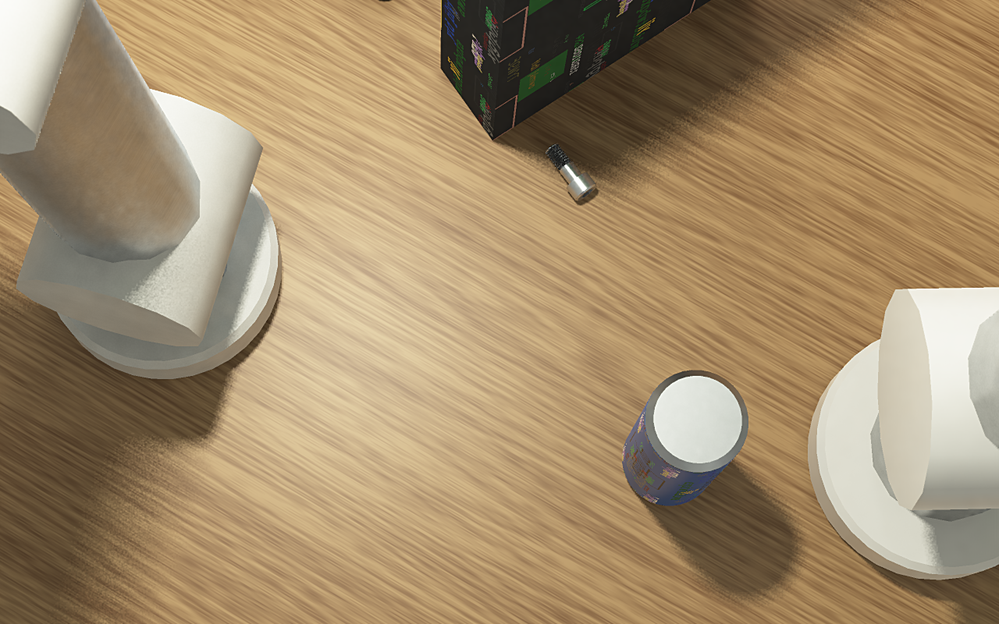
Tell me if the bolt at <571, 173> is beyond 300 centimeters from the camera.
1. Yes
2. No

2.

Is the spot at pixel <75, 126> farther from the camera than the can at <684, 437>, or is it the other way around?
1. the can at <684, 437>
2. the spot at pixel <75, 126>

1.

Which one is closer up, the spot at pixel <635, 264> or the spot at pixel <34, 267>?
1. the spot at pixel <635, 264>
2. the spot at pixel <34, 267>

2.

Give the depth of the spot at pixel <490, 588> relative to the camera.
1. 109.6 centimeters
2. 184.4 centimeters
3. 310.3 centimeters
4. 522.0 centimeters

1.

